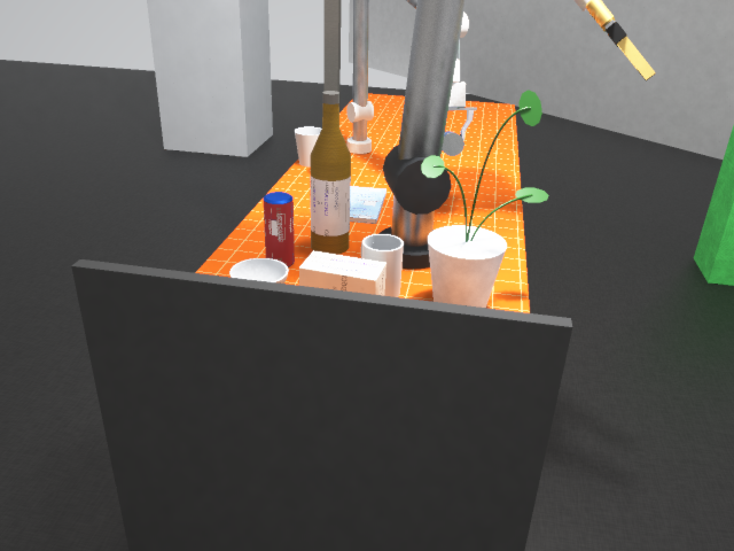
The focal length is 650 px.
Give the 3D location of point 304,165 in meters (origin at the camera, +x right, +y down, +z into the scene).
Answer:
(-0.165, -0.289, 1.716)

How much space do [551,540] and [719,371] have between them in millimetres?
991

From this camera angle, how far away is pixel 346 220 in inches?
49.05

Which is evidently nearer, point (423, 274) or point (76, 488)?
point (423, 274)

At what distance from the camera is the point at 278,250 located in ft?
3.87

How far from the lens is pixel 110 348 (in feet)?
2.87

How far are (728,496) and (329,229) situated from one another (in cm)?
124.0

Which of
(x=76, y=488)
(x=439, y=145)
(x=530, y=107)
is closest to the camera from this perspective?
(x=530, y=107)

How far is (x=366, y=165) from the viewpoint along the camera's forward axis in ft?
5.70

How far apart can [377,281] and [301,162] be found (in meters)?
0.78

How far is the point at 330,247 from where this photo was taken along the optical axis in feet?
4.11

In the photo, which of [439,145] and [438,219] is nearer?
[439,145]

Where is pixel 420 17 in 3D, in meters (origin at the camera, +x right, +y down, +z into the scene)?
(0.086, -0.416, 1.052)

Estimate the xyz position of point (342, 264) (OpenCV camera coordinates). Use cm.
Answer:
(-4.0, -1.8, 105.5)

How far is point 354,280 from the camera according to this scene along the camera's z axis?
1023mm

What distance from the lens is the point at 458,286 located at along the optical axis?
1.04 meters

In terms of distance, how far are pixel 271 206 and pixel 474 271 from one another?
0.38 meters

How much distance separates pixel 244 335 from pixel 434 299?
38.8 cm

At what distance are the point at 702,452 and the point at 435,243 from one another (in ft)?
3.96

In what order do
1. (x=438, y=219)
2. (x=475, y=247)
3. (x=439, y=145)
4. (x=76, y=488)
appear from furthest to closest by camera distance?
(x=76, y=488), (x=438, y=219), (x=439, y=145), (x=475, y=247)

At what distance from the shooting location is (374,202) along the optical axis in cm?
147.7

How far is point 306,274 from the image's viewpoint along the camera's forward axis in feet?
3.42

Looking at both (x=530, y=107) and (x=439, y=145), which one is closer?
(x=530, y=107)
